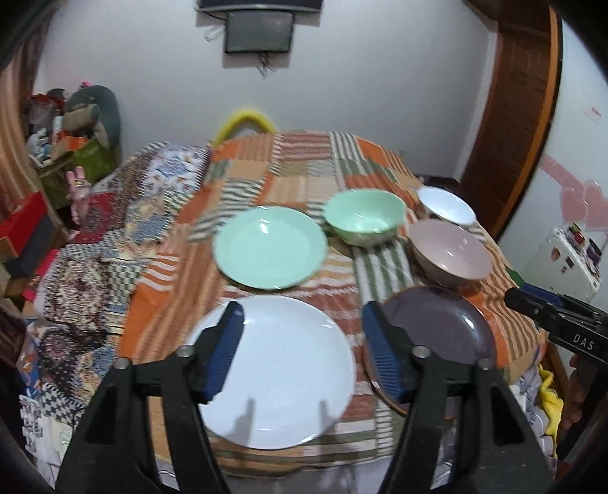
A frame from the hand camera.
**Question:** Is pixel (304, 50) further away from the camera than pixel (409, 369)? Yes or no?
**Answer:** Yes.

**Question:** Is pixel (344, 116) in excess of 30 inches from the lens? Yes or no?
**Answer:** Yes.

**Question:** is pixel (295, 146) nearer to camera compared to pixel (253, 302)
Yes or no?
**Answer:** No.

